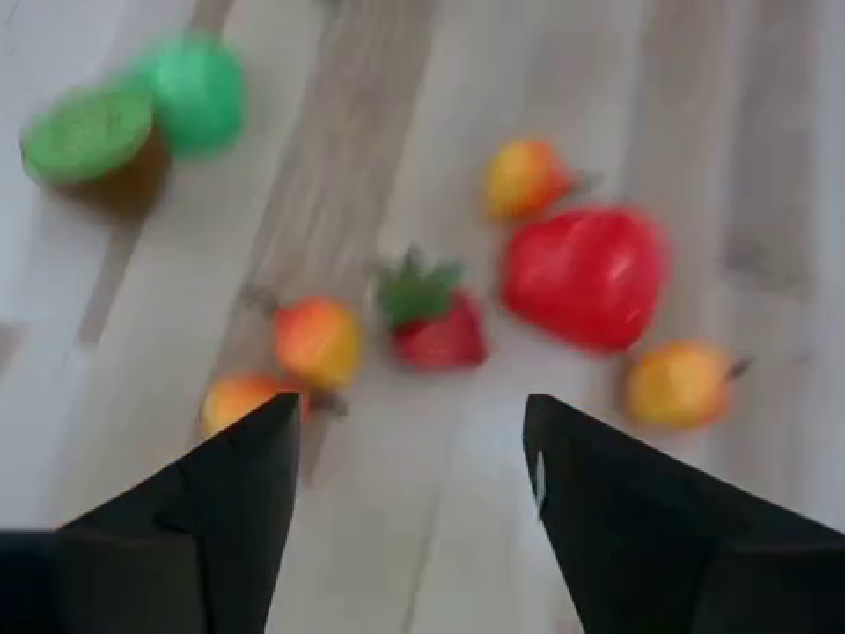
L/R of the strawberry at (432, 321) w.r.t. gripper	right
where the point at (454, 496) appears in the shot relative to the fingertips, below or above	below
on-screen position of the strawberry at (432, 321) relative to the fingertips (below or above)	above
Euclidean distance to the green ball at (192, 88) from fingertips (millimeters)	169
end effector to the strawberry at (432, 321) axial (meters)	0.079
